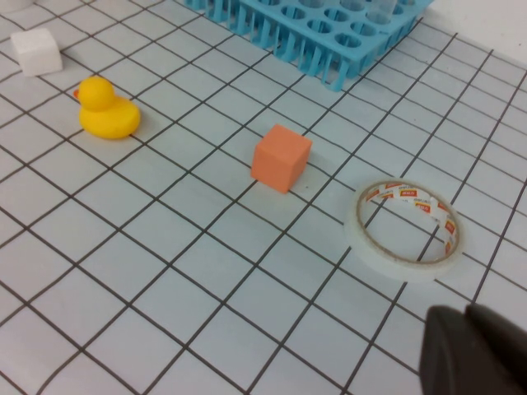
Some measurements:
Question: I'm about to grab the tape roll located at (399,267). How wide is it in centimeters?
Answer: ~9.3 cm

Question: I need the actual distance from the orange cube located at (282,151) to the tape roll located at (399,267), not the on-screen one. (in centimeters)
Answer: ~12.8 cm

